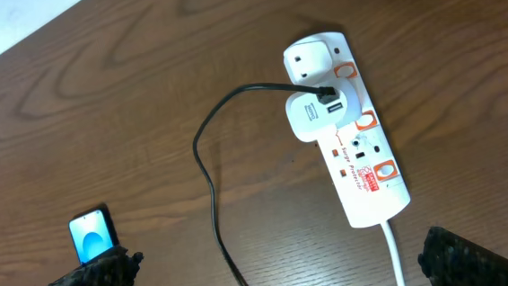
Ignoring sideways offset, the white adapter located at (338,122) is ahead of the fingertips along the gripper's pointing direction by 0.19 m.
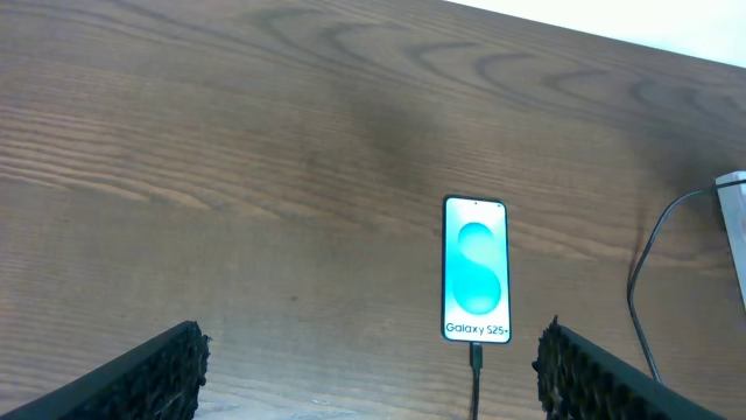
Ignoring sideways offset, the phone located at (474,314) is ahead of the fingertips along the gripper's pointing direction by 0.24 m.
